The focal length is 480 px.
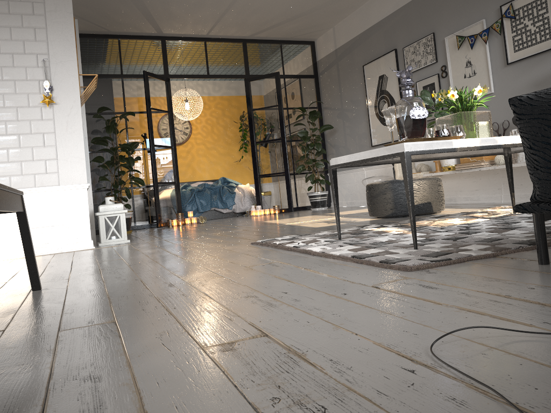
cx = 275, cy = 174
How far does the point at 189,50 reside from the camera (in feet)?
25.3

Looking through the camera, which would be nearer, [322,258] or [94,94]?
[322,258]

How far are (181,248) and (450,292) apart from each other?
2.45 m

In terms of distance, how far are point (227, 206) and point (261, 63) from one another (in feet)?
8.25

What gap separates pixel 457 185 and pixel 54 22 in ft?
15.1

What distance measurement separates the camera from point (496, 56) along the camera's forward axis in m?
4.95

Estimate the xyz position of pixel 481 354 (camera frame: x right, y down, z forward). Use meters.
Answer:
(0.38, 0.33, 0.88)

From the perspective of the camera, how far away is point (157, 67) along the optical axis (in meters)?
7.49

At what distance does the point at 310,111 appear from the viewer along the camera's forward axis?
8.45m

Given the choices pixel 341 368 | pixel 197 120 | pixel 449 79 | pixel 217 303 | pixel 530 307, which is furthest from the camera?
pixel 197 120

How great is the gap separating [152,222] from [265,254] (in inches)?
197

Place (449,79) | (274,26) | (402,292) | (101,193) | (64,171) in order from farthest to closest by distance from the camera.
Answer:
(274,26)
(101,193)
(449,79)
(64,171)
(402,292)

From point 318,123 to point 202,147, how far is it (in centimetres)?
305

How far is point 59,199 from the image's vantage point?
428 cm

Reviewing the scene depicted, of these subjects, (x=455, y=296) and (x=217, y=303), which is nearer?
(x=455, y=296)

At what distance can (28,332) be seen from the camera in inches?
54.8

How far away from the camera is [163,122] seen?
7273 mm

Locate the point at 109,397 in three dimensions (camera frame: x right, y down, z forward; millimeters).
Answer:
(-296, 398, 850)

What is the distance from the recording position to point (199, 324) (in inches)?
51.1

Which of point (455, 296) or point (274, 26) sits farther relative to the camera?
point (274, 26)

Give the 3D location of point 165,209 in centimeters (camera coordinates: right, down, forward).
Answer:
(-163, 53, 708)

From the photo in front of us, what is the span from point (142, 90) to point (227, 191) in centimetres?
219

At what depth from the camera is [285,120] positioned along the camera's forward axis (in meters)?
8.25
